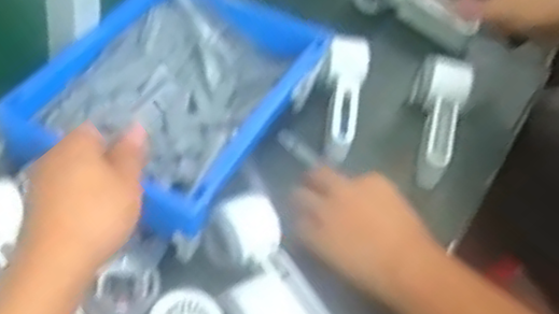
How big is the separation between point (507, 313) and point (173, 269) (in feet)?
0.879

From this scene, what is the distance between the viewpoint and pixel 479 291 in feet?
1.779

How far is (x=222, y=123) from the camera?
2.274 ft

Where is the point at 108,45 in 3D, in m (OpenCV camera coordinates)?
(-0.177, -0.115, 0.728)

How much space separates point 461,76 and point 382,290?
0.333 metres

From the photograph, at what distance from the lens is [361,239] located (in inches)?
23.05

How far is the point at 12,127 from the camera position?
604 millimetres

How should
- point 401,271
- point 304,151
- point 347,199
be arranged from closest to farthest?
point 401,271, point 347,199, point 304,151

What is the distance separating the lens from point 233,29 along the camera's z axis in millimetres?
797

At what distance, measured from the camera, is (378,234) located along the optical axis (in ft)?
1.928

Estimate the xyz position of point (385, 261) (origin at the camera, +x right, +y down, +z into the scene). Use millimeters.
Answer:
(76, 79, 569)

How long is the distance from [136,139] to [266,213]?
0.612 ft

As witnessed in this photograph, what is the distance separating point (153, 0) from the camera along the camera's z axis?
791mm

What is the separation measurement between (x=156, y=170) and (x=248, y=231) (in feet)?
0.304

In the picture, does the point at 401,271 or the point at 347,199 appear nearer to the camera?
the point at 401,271

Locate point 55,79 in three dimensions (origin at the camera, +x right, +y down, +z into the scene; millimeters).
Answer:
(-217, -76, 676)

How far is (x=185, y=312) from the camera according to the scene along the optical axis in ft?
1.765

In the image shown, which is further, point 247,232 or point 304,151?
point 304,151

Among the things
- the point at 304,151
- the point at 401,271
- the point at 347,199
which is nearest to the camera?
the point at 401,271

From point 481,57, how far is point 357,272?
1.593 feet

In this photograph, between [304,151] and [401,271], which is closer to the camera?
[401,271]

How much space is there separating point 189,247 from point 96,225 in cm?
23.8

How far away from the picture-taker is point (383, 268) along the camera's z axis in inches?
22.34
